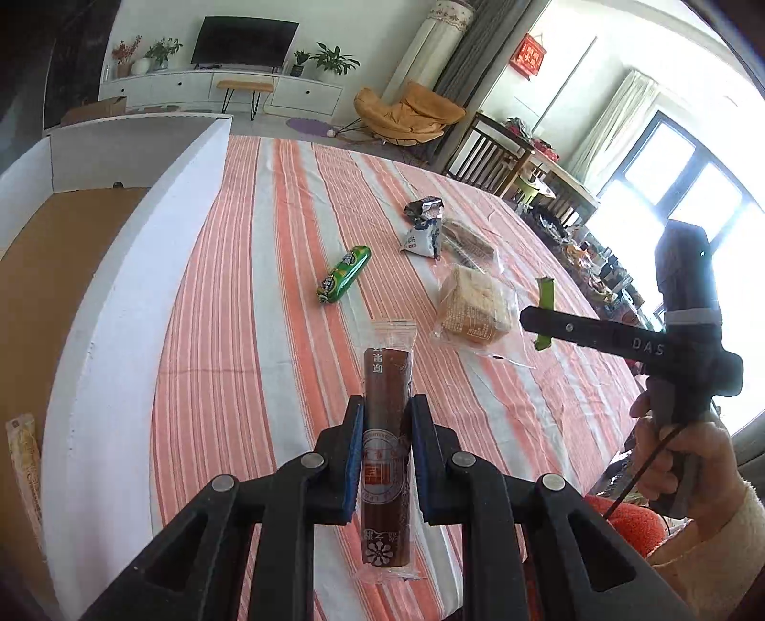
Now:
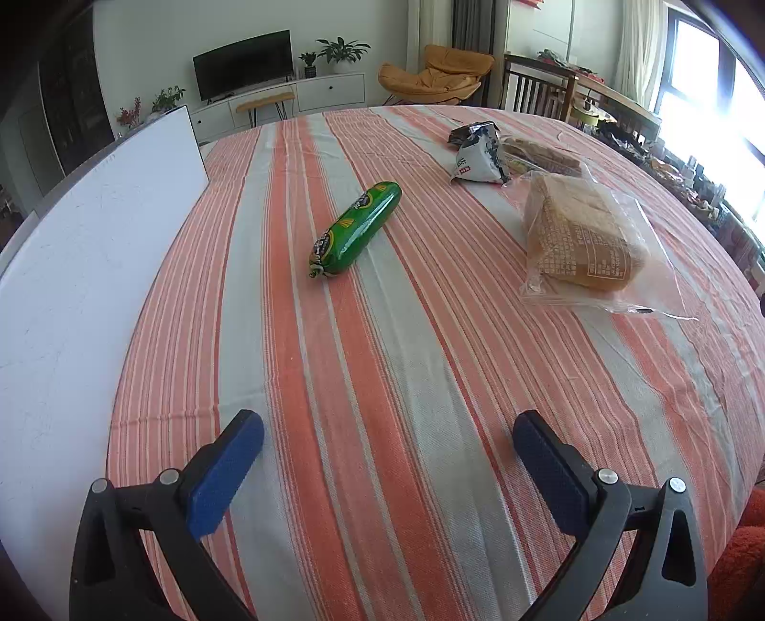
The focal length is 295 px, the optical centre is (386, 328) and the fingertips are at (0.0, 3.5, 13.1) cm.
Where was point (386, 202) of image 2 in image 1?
[362, 261]
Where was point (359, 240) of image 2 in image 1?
[346, 284]
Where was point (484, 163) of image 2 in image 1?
[426, 243]
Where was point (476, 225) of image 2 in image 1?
[411, 289]
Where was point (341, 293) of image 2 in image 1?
[331, 314]
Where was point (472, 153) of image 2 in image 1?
[420, 235]
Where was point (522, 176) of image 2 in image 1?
[448, 262]
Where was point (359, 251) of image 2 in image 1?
[344, 291]
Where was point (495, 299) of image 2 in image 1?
[414, 337]
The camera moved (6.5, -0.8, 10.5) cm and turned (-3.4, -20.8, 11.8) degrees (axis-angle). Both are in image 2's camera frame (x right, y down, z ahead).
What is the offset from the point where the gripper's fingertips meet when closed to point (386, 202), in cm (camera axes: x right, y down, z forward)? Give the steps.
In image 1: (362, 261)
Lens distortion: small
Corrected for the turn = (362, 261) rotated by (3.4, 20.8, -11.8) degrees = (455, 235)
Shift in x = 455 - 386 = 69 px
Pixels from centre = 455 - 386 = 69 px
Depth = (focal length × move right - pixels from centre × move ahead) / shift = (295 × 6.5 - 69 × 10.5) / 69 = (1917.5 - 724.5) / 69 = 1193 / 69 = 17.3 cm
Right of the camera ≈ 0.0 cm
Down from the camera ≈ -7.9 cm
Offset = (right, down, depth) - fingertips = (0.0, -7.9, 17.3) - (0.0, 3.5, 13.1) = (0.0, -11.4, 4.2) cm
Between the fingers? no
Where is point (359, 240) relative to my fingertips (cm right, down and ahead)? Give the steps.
In image 1: (346, 284)
Lens distortion: small
Corrected for the turn = (346, 284) rotated by (3.4, 20.8, -11.8) degrees = (444, 263)
Shift in x = 444 - 359 = 85 px
Pixels from centre = 444 - 386 = 58 px
Depth = (focal length × move right - pixels from centre × move ahead) / shift = (295 × 6.5 - 58 × 10.5) / 85 = (1917.5 - 609) / 85 = 1308.5 / 85 = 15.4 cm
Right of the camera ≈ -1.5 cm
Down from the camera ≈ -4.8 cm
Offset = (right, down, depth) - fingertips = (-1.5, -4.8, 15.4) - (0.0, 3.5, 13.1) = (-1.5, -8.3, 2.3) cm
Between the fingers? no
